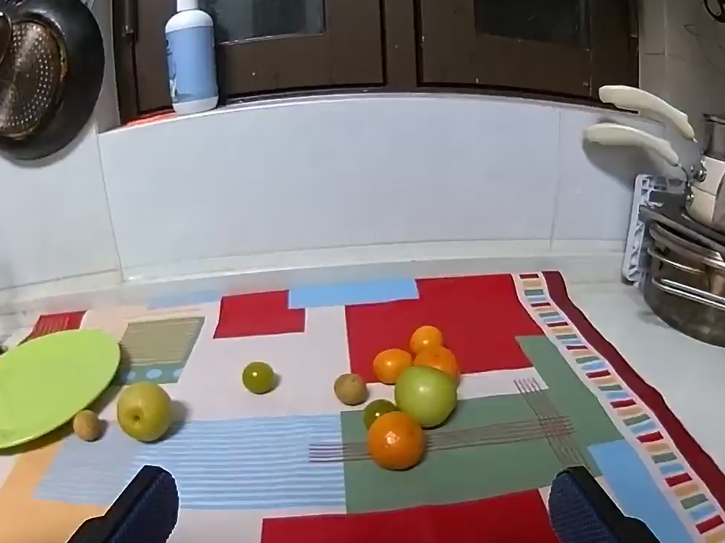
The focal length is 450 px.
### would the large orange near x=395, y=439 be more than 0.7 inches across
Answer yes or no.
Yes.

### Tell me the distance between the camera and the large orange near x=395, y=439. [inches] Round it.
Roughly 12 inches.

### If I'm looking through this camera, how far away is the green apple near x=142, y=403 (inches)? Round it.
Roughly 13 inches.

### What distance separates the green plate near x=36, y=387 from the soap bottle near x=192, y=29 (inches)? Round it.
Roughly 18 inches.

